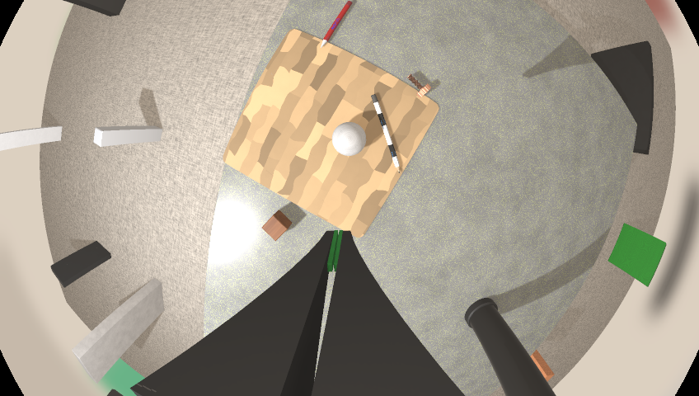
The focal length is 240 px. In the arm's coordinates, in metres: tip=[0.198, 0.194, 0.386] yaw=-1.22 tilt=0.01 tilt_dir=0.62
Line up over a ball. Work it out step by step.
Ball: at (349, 139)
Going straight down, the gripper lands at: (349, 171)
Error right in the image ≈ 0.002 m
Error up in the image ≈ 0.058 m
Image right, in the arm's axes = (cos(yaw), sin(yaw)) = (cos(-1.22), sin(-1.22)) = (0.344, -0.939)
Image up, in the arm's axes = (-sin(yaw), cos(yaw)) = (0.939, 0.344)
Move = error right × image right + error up × image up = 0.002 × (0.344, -0.939) + 0.058 × (0.939, 0.344) = (0.055, 0.018) m
New position = tip + move = (0.198, 0.194) + (0.055, 0.018) = (0.253, 0.212) m
Distance to move = √(0.055² + 0.018²) = 0.058 m
Already lined up (within 0.02 m)? 0.058 ≥ 0.02, so no
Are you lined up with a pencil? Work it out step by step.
Pencil: at (386, 131)
Going straight down, the gripper lands at: (349, 171)
Error right in the image ≈ 0.066 m
Error up in the image ≈ 0.072 m
Image right, in the arm's axes = (cos(yaw), sin(yaw)) = (cos(-1.22), sin(-1.22)) = (0.344, -0.939)
Image up, in the arm's axes = (-sin(yaw), cos(yaw)) = (0.939, 0.344)
Move = error right × image right + error up × image up = 0.066 × (0.344, -0.939) + 0.072 × (0.939, 0.344) = (0.090, -0.037) m
New position = tip + move = (0.198, 0.194) + (0.090, -0.037) = (0.288, 0.157) m
Distance to move = √(0.090² + (-0.037)²) = 0.097 m
Lined up (within 0.02 m)? 0.097 ≥ 0.02, so no
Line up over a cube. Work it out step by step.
Cube: at (277, 225)
Going straight down, the gripper lands at: (349, 171)
Error right in the image ≈ -0.132 m
Error up in the image ≈ -0.091 m
Image right, in the arm's axes = (cos(yaw), sin(yaw)) = (cos(-1.22), sin(-1.22)) = (0.344, -0.939)
Image up, in the arm's axes = (-sin(yaw), cos(yaw)) = (0.939, 0.344)
Move = error right × image right + error up × image up = -0.132 × (0.344, -0.939) + (-0.091) × (0.939, 0.344) = (-0.131, 0.093) m
New position = tip + move = (0.198, 0.194) + (-0.131, 0.093) = (0.067, 0.287) m
Distance to move = √((-0.131)² + 0.093²) = 0.161 m
Already lined up (within 0.02 m)? 0.161 ≥ 0.02, so no
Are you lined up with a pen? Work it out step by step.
Pen: at (336, 22)
Going straight down, the gripper lands at: (349, 171)
Error right in the image ≈ -0.018 m
Error up in the image ≈ 0.282 m
Image right, in the arm's axes = (cos(yaw), sin(yaw)) = (cos(-1.22), sin(-1.22)) = (0.344, -0.939)
Image up, in the arm's axes = (-sin(yaw), cos(yaw)) = (0.939, 0.344)
Move = error right × image right + error up × image up = -0.018 × (0.344, -0.939) + 0.282 × (0.939, 0.344) = (0.259, 0.114) m
New position = tip + move = (0.198, 0.194) + (0.259, 0.114) = (0.457, 0.308) m
Distance to move = √(0.259² + 0.114²) = 0.283 m
Lined up (within 0.02 m)? 0.283 ≥ 0.02, so no
